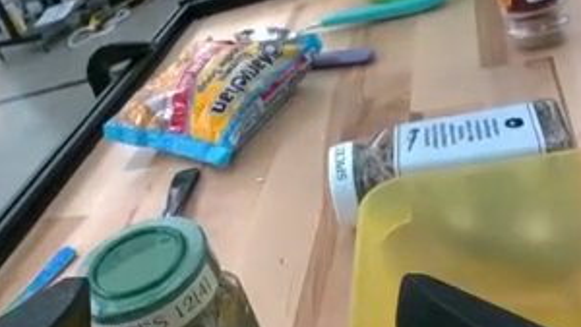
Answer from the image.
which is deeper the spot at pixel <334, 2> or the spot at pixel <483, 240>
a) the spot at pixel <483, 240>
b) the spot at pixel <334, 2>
b) the spot at pixel <334, 2>
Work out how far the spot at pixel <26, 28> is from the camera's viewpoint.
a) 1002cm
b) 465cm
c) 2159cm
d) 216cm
b) 465cm
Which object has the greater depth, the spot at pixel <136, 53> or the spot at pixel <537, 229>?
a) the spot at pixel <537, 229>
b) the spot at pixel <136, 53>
b) the spot at pixel <136, 53>
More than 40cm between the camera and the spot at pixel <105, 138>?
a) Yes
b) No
a) Yes
